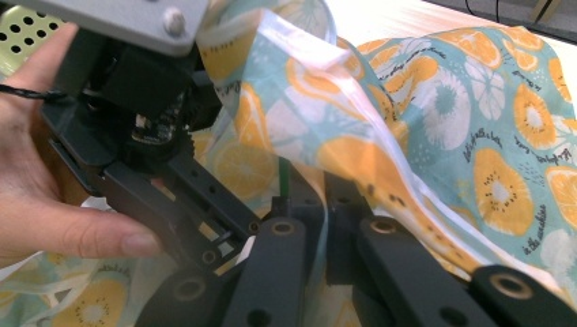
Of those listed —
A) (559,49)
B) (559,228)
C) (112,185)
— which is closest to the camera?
(112,185)

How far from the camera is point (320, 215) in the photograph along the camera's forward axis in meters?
0.083

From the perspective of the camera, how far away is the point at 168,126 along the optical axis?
0.419 ft

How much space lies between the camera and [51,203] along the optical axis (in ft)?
0.411

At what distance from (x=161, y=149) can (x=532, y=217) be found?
229 mm

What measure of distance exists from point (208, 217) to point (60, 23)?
1.160 feet

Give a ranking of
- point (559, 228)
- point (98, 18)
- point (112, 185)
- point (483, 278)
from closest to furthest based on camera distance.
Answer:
1. point (483, 278)
2. point (98, 18)
3. point (112, 185)
4. point (559, 228)

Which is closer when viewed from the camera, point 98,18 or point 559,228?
point 98,18

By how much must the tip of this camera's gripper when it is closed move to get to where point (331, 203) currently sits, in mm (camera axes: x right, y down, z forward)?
(3, 5, -28)

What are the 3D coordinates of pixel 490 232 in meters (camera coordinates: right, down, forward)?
(0.131, 0.045, 0.190)

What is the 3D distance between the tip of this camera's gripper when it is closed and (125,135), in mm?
78

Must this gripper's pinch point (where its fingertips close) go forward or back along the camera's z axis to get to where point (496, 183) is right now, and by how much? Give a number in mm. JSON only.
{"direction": "forward", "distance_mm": 90}

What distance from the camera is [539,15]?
113.8 centimetres

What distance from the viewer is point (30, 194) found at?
0.123 meters

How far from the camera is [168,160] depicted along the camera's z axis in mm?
129

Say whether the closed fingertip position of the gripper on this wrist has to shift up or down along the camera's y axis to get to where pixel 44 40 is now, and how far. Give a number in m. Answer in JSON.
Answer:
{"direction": "up", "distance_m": 0.145}

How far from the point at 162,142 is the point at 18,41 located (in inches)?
12.91

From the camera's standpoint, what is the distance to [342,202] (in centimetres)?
8.5

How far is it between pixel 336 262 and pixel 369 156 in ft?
0.106

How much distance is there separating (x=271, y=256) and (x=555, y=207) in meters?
0.225

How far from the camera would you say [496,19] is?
1.191 meters

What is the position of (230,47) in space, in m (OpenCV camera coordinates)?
(-0.020, -0.041, 0.103)

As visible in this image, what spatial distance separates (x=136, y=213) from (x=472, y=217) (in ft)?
0.653

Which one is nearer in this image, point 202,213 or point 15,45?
point 202,213

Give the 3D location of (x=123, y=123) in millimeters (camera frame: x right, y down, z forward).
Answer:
(-68, -16, 121)

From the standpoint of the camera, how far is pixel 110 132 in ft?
0.388

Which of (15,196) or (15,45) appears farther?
(15,45)
